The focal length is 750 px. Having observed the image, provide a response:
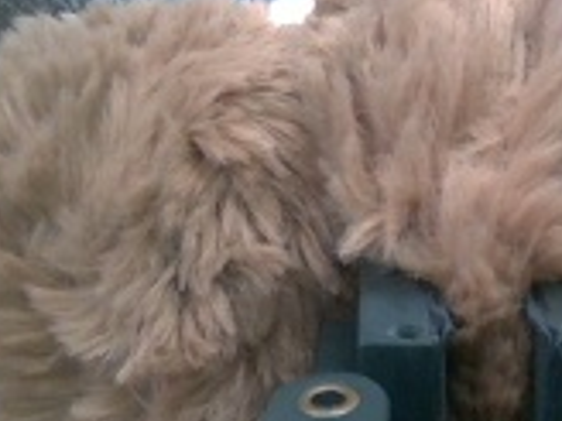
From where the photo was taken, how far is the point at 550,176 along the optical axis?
0.297 ft

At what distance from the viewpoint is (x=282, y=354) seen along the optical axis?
10.1cm

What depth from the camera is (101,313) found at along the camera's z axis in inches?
4.17

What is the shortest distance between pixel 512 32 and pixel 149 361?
6.5 centimetres

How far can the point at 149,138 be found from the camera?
11.1 cm

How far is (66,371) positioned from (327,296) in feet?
0.129

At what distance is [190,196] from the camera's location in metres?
0.106

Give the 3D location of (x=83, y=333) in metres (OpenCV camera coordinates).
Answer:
(-0.026, 0.017, 0.106)

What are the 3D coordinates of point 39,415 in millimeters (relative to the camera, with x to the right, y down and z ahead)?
(-34, 29, 111)

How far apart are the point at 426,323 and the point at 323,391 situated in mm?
15

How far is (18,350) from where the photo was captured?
0.366 ft

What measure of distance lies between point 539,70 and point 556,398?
4.5 cm

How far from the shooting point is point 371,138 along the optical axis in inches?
3.84

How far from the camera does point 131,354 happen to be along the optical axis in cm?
10.0

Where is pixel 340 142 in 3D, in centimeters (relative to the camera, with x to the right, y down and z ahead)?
(0.8, -0.9, 9.8)

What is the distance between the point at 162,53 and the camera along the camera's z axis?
122 mm

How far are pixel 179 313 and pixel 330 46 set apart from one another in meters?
0.042
